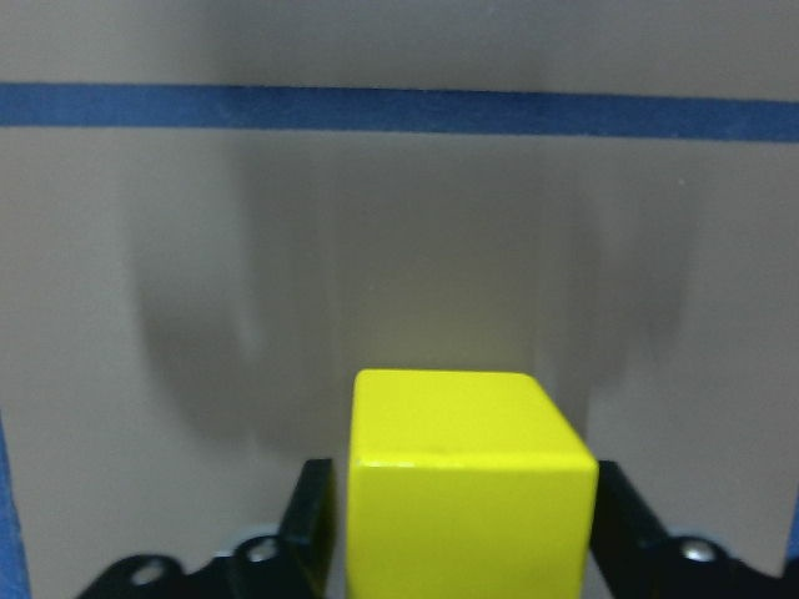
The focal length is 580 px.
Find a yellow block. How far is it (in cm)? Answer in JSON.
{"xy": [470, 498], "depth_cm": 11.8}
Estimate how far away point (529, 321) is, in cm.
16.7
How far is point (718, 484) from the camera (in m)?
0.186
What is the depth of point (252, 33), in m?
0.143
